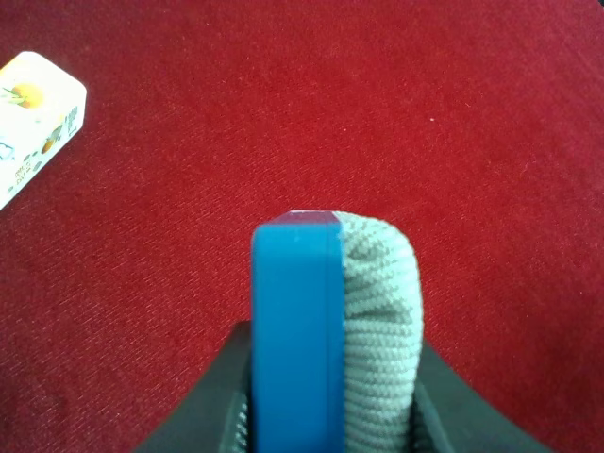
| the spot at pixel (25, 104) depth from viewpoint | 11.9 inches |
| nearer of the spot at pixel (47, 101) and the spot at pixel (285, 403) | the spot at pixel (285, 403) |
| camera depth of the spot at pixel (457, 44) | 20.7 inches |
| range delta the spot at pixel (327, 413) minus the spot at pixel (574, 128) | -17.7 inches |
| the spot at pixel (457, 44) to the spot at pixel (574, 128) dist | 5.3 inches |
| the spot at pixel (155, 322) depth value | 13.0 inches |
